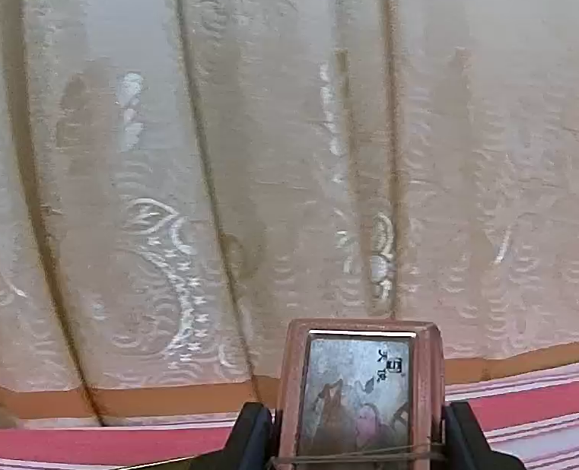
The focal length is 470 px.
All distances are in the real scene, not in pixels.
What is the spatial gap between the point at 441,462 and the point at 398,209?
267 millimetres

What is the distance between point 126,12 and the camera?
31.0 cm

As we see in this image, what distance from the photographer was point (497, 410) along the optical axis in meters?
0.34

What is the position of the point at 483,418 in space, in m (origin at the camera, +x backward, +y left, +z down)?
(-0.334, -0.156, 0.148)

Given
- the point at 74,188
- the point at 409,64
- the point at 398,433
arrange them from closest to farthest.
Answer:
the point at 398,433 → the point at 409,64 → the point at 74,188

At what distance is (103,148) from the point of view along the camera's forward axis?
33.7 centimetres

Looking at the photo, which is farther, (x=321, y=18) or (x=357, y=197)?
(x=357, y=197)

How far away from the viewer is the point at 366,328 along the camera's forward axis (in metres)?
0.12

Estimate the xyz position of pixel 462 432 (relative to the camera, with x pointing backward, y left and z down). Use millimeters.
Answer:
(-91, -38, 43)

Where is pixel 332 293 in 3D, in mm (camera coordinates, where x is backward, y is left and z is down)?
(-367, -34, 46)

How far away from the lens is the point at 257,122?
350 mm

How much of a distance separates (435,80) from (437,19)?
4.8 centimetres

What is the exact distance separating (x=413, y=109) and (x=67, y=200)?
277 millimetres

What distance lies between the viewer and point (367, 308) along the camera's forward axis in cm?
37.0

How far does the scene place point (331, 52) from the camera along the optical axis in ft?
1.05

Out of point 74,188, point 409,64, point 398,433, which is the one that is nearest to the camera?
point 398,433

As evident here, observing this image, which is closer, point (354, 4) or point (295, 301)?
point (354, 4)

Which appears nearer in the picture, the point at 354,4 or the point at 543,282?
the point at 354,4

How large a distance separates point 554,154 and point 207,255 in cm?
29.7

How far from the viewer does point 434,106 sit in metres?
0.32

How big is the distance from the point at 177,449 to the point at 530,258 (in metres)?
0.34

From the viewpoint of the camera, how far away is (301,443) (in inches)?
4.02

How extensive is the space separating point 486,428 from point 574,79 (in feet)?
0.99
